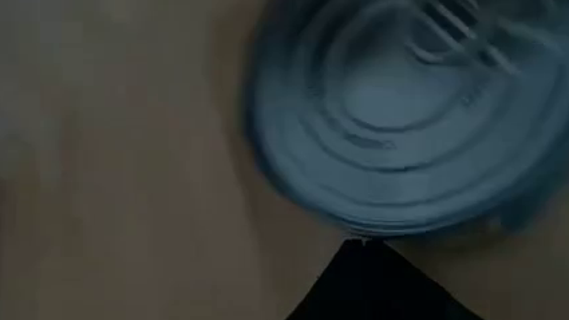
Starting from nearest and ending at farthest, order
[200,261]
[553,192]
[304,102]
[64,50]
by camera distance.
1. [553,192]
2. [304,102]
3. [200,261]
4. [64,50]

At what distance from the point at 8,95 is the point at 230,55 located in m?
0.153

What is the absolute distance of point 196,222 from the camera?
165 millimetres

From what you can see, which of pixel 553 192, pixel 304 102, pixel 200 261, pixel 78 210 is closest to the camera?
pixel 553 192

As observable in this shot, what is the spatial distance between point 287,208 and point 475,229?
0.061m

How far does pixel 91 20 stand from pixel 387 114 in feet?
0.581

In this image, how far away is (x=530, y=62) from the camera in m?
0.115

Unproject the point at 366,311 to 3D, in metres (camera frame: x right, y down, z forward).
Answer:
(0.013, 0.024, 0.067)

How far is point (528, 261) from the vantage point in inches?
4.19

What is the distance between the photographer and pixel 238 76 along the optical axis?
173 millimetres

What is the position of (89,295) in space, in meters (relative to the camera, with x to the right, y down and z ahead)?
(-0.080, 0.056, 0.184)

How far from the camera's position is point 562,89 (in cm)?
11.1

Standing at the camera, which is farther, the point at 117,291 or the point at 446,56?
the point at 117,291

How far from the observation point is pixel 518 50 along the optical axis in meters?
0.116

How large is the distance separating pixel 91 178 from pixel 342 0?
13.6 cm

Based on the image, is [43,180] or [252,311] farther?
[43,180]

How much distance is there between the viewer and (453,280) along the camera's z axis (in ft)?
0.375

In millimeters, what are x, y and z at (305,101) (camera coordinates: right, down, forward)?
(7, -18, 135)

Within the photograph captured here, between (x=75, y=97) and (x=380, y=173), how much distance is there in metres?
0.168

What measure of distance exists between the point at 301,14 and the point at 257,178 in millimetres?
57

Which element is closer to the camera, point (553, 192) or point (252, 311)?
point (553, 192)

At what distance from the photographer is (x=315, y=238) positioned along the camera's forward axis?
13.9 cm

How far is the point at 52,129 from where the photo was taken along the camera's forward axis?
227 millimetres
